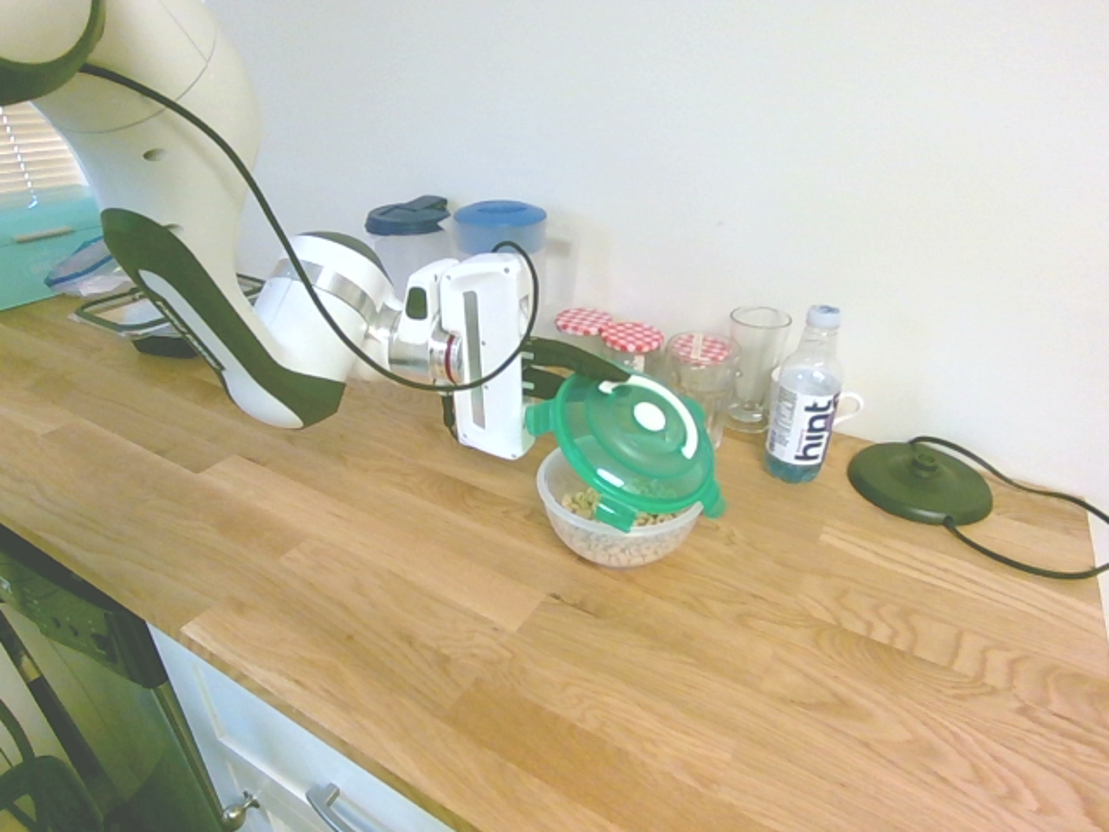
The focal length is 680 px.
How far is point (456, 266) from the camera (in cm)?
59.9
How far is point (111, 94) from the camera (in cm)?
34.3
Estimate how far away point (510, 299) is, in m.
0.599
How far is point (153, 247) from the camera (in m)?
0.409
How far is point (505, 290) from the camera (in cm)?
59.6
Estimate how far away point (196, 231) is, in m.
0.417
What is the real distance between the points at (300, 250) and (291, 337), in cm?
8.1
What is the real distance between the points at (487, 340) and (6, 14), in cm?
42.9
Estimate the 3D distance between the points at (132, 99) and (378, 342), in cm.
31.6
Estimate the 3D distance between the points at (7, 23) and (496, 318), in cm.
41.4
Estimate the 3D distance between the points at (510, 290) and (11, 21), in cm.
40.0
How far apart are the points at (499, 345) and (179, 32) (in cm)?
33.8
